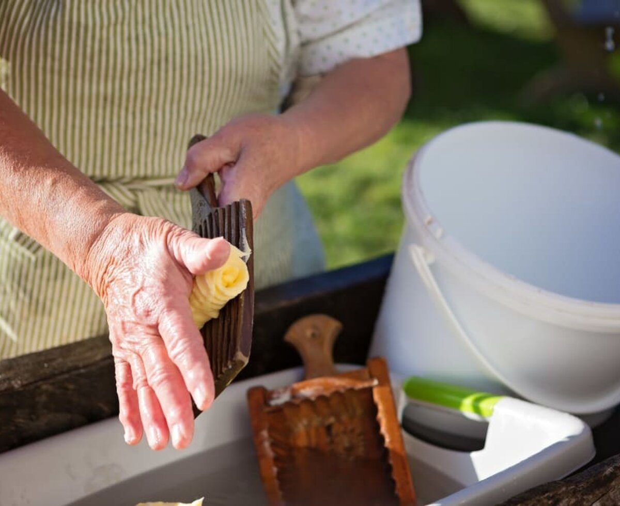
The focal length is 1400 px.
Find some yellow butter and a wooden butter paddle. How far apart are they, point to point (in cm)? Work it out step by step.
Yellow butter: at (218, 287), depth ≈ 108.9 cm
Wooden butter paddle: at (239, 307), depth ≈ 110.5 cm
Gap in the image plane ≈ 2.3 cm
Depth gap = 110.5 − 108.9 = 1.6 cm
Straight-line distance = √(gap in the image plane² + depth gap²) = √(2.3² + 1.6²) = 2.8 cm
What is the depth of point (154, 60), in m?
1.386
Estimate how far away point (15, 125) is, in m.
1.168
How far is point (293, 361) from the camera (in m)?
1.482
